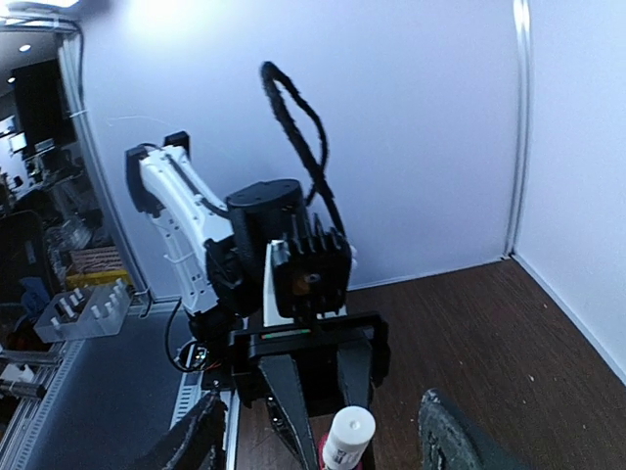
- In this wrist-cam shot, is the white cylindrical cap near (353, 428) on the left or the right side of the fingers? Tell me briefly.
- The white cylindrical cap near (353, 428)? right.
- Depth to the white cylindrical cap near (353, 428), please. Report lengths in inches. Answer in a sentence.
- It's about 3.9 inches away.
